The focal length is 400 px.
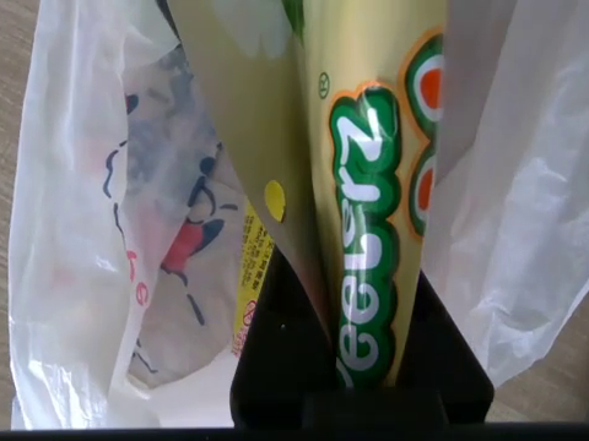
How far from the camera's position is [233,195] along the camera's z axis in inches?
8.00

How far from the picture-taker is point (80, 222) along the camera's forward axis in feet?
0.409

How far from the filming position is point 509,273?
14.7 cm

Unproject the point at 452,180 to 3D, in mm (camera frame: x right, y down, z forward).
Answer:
(66, -17, 166)

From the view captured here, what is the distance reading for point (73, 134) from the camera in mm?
135

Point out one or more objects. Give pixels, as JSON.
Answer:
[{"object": "yellow-green snack packet", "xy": [358, 184]}, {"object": "shopping bag", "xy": [88, 245]}]

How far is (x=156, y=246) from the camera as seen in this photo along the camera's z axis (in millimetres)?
202

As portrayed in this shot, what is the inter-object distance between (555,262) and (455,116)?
0.073 metres

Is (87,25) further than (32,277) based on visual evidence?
Yes

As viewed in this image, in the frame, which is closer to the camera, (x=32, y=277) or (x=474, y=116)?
(x=32, y=277)

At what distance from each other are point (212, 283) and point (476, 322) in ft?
0.405

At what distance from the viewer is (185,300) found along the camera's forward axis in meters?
0.205

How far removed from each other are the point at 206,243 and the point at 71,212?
0.084 meters

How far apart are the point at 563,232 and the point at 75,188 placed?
6.58 inches

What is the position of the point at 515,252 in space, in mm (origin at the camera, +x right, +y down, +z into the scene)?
(82, 12, 147)

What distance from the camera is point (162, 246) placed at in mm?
201

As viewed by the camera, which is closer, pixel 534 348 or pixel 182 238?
pixel 534 348

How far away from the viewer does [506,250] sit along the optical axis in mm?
148
